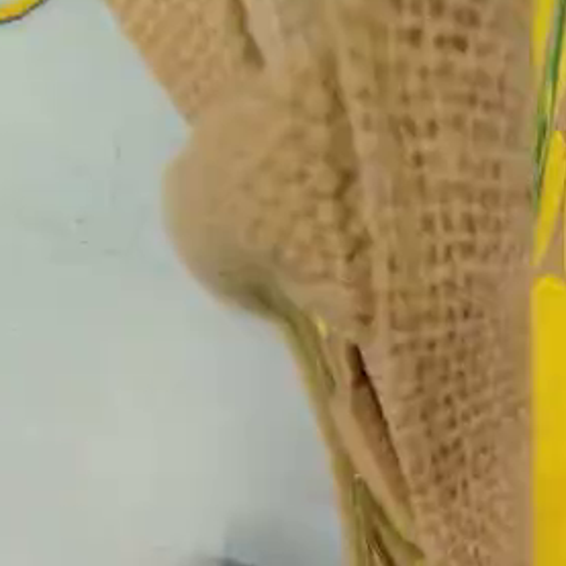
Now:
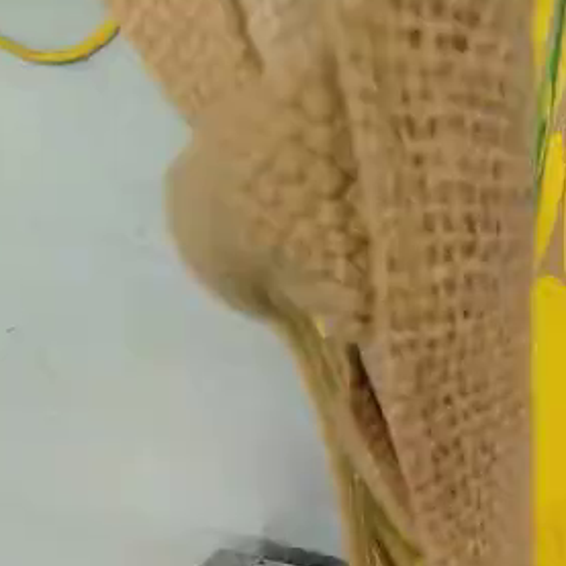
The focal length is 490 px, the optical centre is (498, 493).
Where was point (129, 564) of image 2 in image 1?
out of view
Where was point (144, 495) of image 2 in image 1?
[94, 506]
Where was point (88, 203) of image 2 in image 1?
[26, 184]
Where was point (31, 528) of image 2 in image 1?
out of view
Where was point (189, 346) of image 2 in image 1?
[140, 348]
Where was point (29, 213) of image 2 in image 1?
out of view
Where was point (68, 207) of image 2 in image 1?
[3, 188]
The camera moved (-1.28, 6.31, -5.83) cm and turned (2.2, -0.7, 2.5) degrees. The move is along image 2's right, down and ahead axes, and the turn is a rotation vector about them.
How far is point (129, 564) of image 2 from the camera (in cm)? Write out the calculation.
Same point in image 1: out of view, so can't triangulate
Depth by eye ≈ 75.7 cm
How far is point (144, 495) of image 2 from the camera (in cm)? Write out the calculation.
Same point in image 1: (94, 506)
Lens distortion: small
With the camera's turn undone = (94, 506) rotated by (-2.2, 0.7, -2.5) degrees = (104, 542)
Parallax in y = 542 - 495 = 47 px
Pixels from centre = 542 - 493 = 49 px
Depth = (focal length · move down - pixels from centre · move ahead) / parallax = (490 · 6.31 - 49 · (-5.83)) / 47 = (3091.9 - (-285.67)) / 47 = 3377.57 / 47 = 71.9 cm
